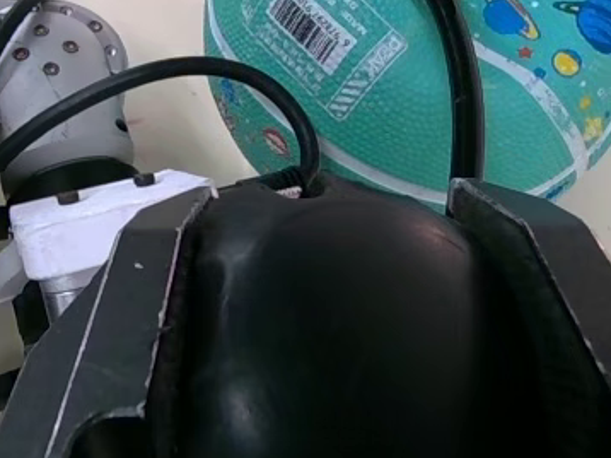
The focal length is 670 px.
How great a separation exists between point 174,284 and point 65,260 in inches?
5.36

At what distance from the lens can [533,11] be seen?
0.699ft

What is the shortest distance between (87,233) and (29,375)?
0.143 meters

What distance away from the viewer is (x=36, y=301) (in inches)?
8.05

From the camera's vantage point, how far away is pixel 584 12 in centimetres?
21.8

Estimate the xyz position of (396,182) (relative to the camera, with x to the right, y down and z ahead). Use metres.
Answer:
(0.032, -0.017, 0.238)

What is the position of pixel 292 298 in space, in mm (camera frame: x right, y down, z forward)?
(-1, 7, 70)

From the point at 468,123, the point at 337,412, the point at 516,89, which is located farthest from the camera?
the point at 516,89

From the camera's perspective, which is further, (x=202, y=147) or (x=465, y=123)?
(x=202, y=147)

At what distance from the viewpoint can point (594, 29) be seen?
0.221m

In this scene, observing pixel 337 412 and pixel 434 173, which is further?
pixel 434 173

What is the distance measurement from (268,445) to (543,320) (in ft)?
0.099

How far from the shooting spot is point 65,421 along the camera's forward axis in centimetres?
5.8

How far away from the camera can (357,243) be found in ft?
0.243

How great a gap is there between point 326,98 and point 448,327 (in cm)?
16.4

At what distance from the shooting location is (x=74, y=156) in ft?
0.713

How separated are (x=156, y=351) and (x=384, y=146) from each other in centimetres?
17.4

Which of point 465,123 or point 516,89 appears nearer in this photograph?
point 465,123

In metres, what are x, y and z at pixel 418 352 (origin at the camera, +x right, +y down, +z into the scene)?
(0.011, 0.012, 0.068)

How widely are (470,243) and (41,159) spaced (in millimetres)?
172

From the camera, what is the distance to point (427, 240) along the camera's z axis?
3.00 inches

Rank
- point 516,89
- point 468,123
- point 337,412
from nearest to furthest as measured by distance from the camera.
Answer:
point 337,412 → point 468,123 → point 516,89

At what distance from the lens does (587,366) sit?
0.063 meters
